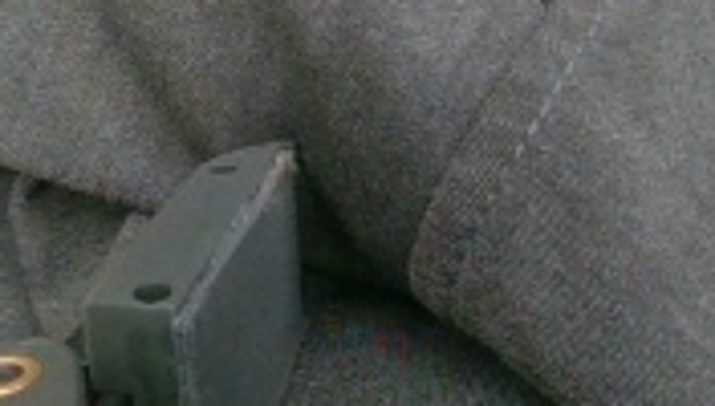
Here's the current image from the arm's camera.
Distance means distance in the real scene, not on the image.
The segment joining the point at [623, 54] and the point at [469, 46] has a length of 0.9 inches.
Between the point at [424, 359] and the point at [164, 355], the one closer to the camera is the point at [164, 355].
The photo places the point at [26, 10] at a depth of 4.3 inches.
